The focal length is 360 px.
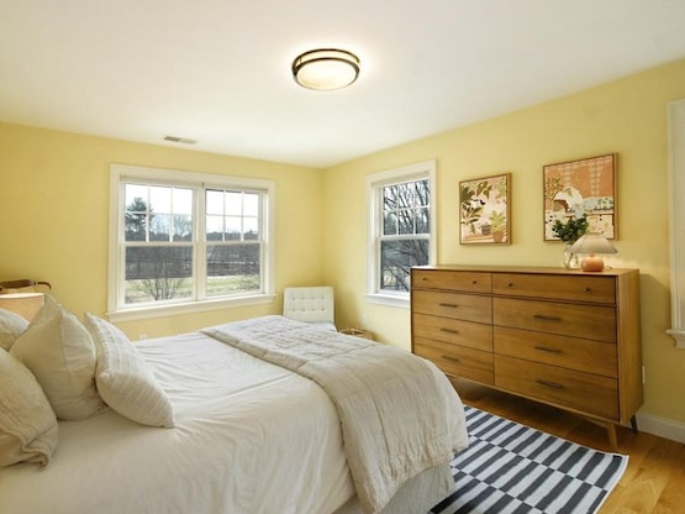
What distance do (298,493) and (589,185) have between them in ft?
9.57

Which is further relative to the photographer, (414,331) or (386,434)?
(414,331)

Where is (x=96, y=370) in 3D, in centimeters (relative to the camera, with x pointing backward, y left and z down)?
(-127, 89, 41)

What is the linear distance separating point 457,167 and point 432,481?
285 centimetres

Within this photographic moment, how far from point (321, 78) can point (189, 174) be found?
245 centimetres

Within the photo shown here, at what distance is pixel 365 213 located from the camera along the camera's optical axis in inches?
183

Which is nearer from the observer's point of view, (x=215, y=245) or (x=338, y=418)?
(x=338, y=418)

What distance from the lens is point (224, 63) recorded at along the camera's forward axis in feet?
7.52

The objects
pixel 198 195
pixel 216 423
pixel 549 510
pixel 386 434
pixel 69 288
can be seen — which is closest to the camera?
pixel 216 423

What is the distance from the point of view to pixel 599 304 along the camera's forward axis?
7.82ft

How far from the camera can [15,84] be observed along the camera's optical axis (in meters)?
2.46

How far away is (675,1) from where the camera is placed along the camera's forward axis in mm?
1887

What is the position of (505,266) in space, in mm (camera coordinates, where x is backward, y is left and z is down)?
(-3357, -1464, 83)

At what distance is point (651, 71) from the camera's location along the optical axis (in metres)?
2.59

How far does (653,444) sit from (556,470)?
2.76ft

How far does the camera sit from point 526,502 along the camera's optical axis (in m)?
1.92

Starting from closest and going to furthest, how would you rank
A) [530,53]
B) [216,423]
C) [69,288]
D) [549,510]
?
[216,423], [549,510], [530,53], [69,288]

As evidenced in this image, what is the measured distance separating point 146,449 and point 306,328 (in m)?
1.50

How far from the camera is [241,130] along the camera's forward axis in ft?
11.6

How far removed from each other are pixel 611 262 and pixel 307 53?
2.61 metres

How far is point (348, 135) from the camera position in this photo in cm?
380

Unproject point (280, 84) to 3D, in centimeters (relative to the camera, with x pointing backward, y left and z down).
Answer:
(-261, 45, -124)

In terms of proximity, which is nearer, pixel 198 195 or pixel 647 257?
pixel 647 257
